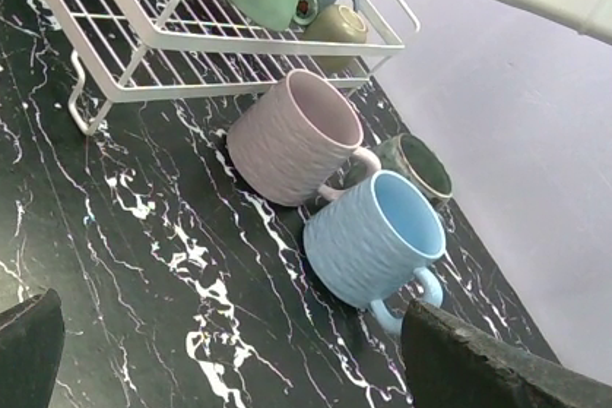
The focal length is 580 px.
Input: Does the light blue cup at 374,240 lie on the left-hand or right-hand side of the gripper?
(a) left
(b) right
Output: (b) right
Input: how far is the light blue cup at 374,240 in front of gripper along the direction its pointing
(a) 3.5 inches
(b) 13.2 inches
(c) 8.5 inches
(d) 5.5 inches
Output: (c) 8.5 inches
